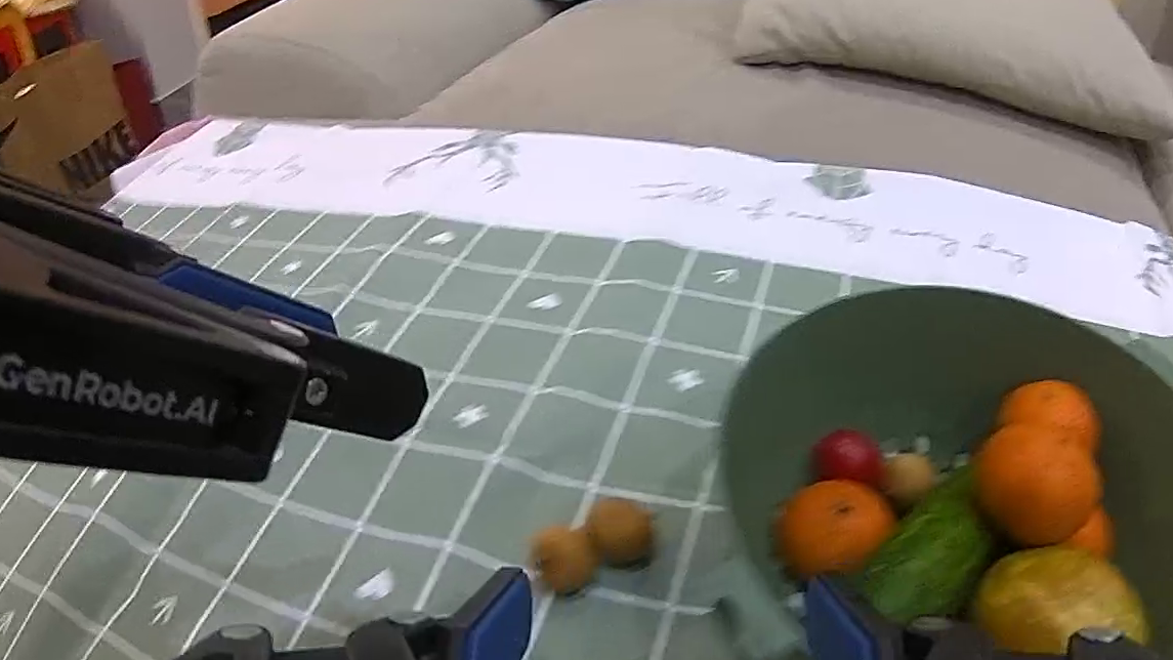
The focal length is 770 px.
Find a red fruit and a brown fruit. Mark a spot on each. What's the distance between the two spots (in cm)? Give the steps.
Red fruit: pixel (845, 454), depth ~ 30.7 cm
Brown fruit: pixel (618, 524), depth ~ 29.4 cm
Offset in the image plane ~ 9.5 cm
Depth offset = 30.7 - 29.4 = 1.3 cm
Total distance = sqrt(offset in the image plane**2 + depth offset**2) = sqrt(9.5**2 + 1.3**2) = 9.6 cm
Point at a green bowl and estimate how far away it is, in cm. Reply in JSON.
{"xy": [925, 362], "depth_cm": 31.7}
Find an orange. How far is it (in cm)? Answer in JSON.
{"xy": [1039, 482], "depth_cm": 24.1}
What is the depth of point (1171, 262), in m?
0.48
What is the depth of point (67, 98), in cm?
130.8
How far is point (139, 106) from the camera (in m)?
1.61
